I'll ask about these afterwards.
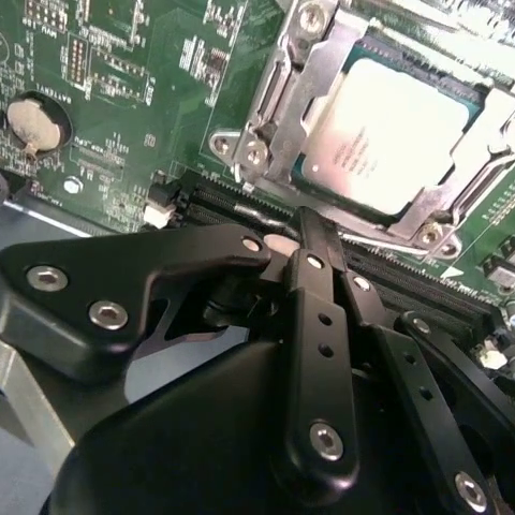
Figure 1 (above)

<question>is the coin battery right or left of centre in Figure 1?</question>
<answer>left</answer>
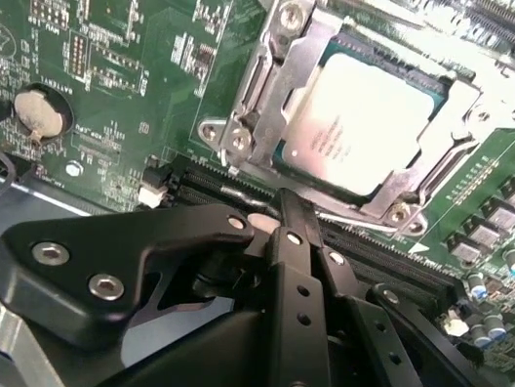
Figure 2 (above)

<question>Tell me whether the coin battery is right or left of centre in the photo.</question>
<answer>left</answer>
